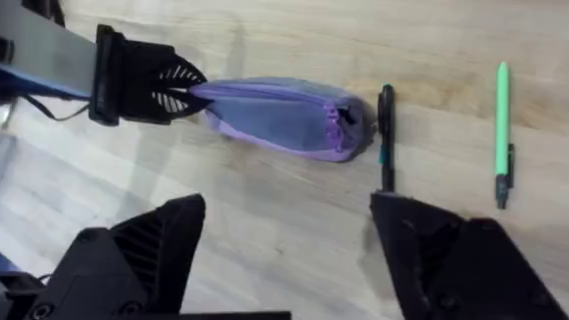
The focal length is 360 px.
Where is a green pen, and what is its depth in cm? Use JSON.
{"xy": [505, 150], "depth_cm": 34.9}
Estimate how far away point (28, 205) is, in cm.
70.8
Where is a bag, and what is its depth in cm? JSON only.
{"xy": [297, 116], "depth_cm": 37.6}
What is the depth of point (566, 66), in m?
0.343
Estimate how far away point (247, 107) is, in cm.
39.4
